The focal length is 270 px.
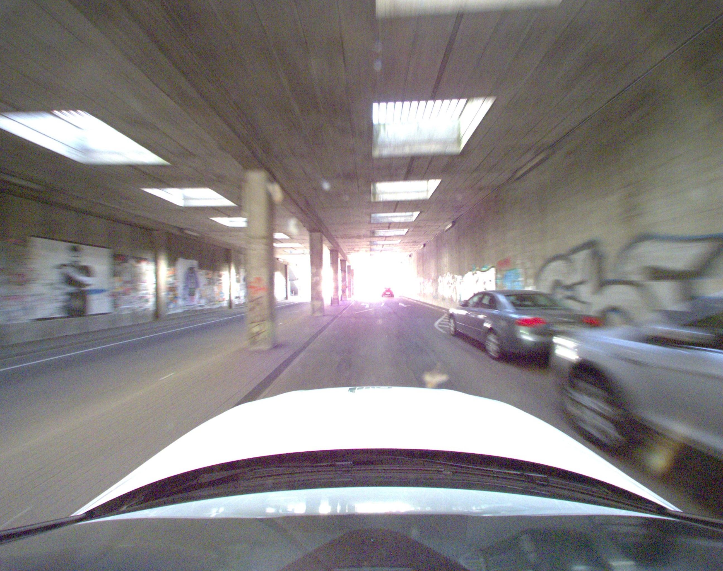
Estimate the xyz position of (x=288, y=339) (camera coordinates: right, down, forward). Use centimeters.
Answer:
(-212, 148, 734)

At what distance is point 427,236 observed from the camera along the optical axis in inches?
762

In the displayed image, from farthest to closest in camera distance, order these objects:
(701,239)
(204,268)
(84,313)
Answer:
1. (204,268)
2. (84,313)
3. (701,239)

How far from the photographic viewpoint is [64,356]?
6907mm

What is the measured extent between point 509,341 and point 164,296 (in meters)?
15.7

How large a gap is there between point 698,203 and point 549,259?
3284 millimetres

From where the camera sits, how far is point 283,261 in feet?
108

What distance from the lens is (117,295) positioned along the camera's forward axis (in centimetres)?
1152

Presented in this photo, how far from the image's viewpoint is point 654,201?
4.53m

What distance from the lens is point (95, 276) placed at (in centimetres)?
1061

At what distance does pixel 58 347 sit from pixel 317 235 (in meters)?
9.61

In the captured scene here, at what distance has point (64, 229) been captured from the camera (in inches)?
376

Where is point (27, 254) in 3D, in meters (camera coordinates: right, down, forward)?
(-10.64, -0.89, 8.50)

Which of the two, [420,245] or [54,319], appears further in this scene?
[420,245]

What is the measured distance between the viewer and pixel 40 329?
8793mm

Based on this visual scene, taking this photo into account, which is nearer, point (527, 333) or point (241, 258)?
point (527, 333)

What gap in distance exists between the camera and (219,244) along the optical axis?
1901cm

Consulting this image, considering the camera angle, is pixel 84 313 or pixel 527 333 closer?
pixel 527 333

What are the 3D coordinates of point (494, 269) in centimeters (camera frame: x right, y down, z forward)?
(488, -55, 1027)

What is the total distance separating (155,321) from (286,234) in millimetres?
8141

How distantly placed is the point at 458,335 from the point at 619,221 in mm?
4540

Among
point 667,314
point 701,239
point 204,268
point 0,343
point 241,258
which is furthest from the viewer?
point 241,258

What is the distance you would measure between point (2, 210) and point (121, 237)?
3.79 meters
